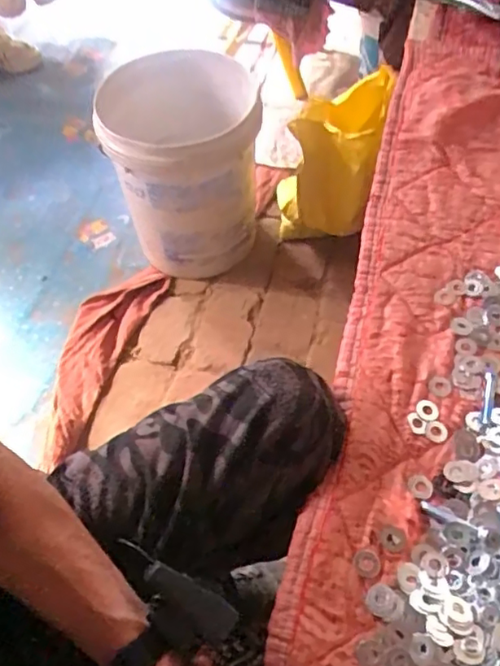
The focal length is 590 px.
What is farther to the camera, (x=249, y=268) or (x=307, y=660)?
(x=249, y=268)

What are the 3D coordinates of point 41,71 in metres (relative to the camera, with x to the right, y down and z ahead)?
(-0.469, -0.591, 1.332)

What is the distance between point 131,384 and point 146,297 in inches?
6.60

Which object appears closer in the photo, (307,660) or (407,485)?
(307,660)

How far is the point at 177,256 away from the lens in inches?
42.73

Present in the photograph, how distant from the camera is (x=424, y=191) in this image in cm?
69.6

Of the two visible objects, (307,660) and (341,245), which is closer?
(307,660)

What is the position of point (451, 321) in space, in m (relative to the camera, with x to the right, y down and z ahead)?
(0.207, -0.012, 0.612)

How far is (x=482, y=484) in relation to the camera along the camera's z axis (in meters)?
0.510

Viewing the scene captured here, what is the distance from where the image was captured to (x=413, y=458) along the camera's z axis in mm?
532

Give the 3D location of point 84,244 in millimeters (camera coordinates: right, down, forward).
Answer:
(-334, -179, 1186)

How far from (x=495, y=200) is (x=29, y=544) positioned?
0.602 meters

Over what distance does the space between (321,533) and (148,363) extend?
2.144 feet

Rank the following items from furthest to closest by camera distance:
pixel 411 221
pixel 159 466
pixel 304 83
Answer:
pixel 304 83
pixel 411 221
pixel 159 466

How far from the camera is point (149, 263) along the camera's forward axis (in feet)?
3.913

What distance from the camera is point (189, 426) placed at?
19.55 inches

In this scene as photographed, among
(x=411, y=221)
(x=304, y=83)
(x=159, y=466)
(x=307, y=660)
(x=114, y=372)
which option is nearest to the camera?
(x=307, y=660)

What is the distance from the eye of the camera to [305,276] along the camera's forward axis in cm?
116.1

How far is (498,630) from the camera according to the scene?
0.439 m

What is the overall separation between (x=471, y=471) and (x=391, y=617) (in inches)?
5.70

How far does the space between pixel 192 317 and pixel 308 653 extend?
2.468ft

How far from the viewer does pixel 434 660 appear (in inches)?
17.10

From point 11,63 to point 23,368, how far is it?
71.5 centimetres
